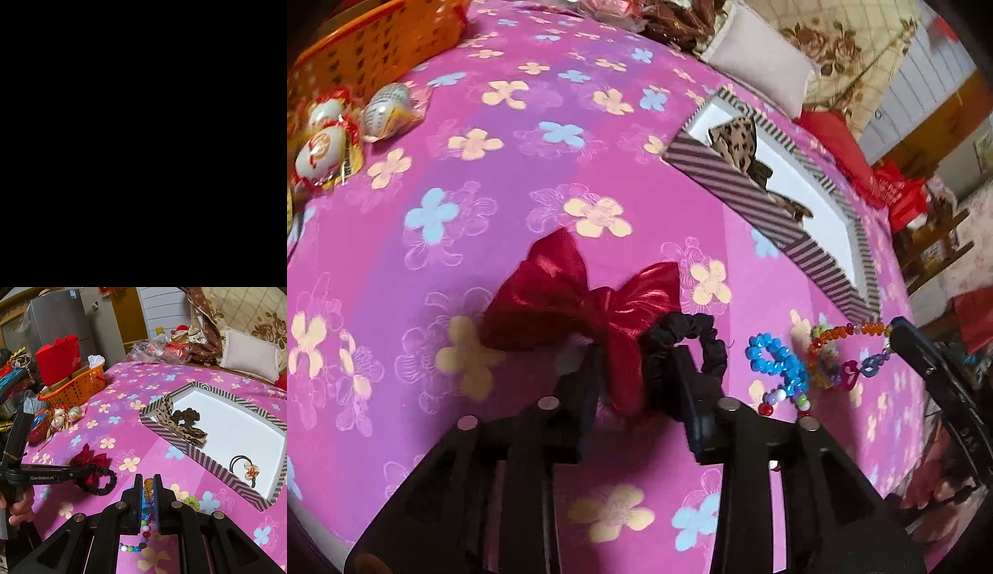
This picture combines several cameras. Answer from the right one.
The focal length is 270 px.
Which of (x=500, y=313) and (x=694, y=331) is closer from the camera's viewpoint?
(x=500, y=313)

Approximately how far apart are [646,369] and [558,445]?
0.065 meters

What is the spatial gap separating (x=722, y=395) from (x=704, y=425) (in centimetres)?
1.5

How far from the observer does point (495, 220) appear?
0.143 m

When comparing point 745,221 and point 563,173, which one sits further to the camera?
point 745,221

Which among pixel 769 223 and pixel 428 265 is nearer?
pixel 428 265

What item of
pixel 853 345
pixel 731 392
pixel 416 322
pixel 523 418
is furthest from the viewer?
pixel 853 345

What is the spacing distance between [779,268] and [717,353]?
0.429 ft

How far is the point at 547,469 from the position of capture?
0.180 ft

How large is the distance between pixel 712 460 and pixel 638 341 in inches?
2.71

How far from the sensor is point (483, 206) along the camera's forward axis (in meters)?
0.142

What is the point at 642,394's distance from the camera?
0.403 feet

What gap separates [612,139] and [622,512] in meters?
0.267

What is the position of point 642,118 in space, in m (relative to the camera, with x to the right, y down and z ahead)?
(0.006, -0.176, 0.242)

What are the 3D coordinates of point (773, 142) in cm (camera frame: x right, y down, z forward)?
(21.4, -22.7, 33.8)

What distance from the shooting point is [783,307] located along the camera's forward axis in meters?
0.212

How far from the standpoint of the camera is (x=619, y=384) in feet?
0.396

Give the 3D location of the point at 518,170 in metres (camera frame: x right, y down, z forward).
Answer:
(-0.081, -0.082, 0.162)

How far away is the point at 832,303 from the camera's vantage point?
0.255m

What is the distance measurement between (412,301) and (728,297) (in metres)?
0.201

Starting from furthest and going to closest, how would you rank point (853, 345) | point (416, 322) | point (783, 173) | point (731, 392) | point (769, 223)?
point (783, 173)
point (853, 345)
point (769, 223)
point (731, 392)
point (416, 322)

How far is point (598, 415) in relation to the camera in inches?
4.94

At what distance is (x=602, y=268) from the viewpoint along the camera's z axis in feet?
0.521
